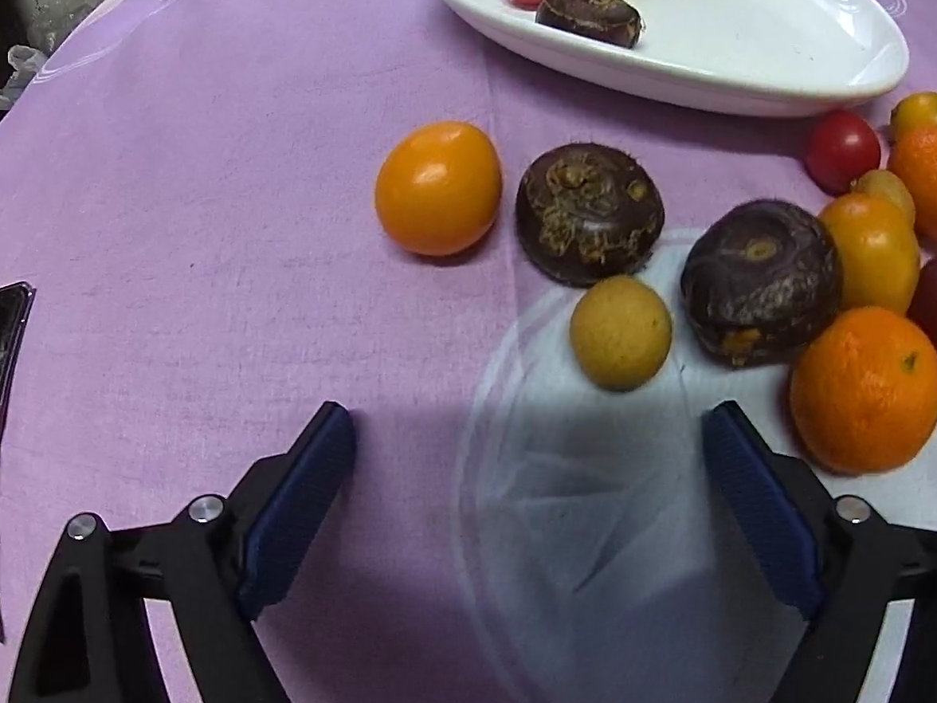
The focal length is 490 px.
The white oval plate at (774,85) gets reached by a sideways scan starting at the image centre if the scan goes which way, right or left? right
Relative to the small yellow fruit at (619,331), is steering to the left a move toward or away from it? away from
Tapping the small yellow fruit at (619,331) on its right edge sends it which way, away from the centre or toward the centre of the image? toward the centre
